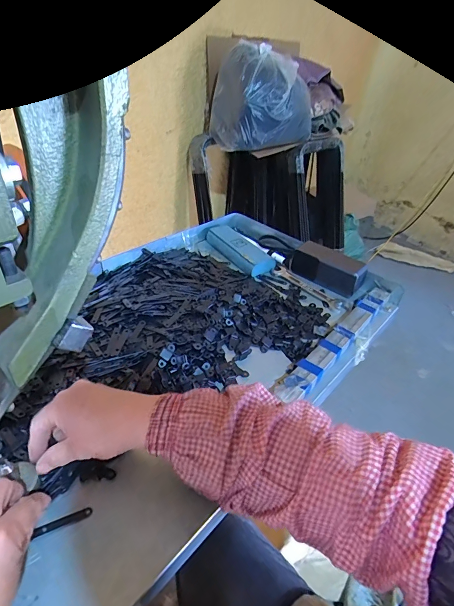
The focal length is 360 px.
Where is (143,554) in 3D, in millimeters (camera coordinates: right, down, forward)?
(-74, 223, 317)

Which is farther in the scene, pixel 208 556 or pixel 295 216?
pixel 295 216

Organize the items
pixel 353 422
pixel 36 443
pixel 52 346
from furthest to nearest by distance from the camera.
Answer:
pixel 353 422 → pixel 36 443 → pixel 52 346

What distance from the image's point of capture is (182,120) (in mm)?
1432

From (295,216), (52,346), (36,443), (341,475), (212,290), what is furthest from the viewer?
(295,216)

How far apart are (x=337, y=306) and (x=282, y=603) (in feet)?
1.397

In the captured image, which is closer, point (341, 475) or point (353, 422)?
point (341, 475)

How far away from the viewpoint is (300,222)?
1.614 metres

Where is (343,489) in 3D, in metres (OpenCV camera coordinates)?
(0.089, 0.142, 0.273)

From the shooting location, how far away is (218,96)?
131.3cm

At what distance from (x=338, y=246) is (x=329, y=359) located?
1478 mm

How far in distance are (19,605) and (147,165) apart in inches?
55.07

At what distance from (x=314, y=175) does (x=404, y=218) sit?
971 mm

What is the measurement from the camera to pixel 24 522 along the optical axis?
0.275m

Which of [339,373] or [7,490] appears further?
[339,373]

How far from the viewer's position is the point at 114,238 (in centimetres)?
147.9

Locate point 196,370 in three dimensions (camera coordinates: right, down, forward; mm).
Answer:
(-39, 87, 463)

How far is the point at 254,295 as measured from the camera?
611 mm

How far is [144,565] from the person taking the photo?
0.311m

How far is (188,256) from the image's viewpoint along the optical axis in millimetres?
699

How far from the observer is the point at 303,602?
44.6 cm

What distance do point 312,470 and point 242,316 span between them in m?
0.307

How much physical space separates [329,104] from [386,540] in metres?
1.545
